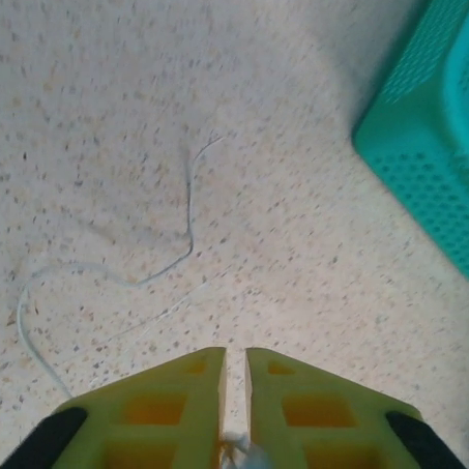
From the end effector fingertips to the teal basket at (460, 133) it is 0.19m.
